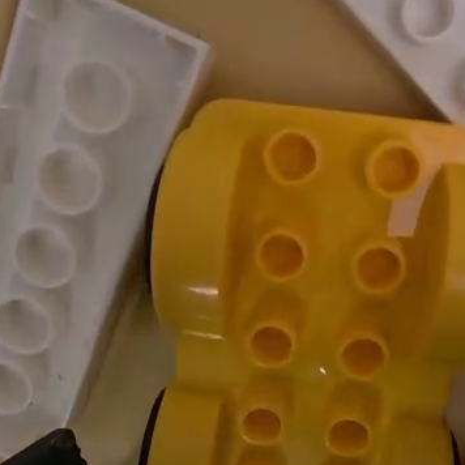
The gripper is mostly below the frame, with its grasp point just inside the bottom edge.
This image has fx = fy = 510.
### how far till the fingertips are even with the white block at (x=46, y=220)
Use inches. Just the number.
1.1

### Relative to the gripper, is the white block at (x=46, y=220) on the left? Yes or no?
yes

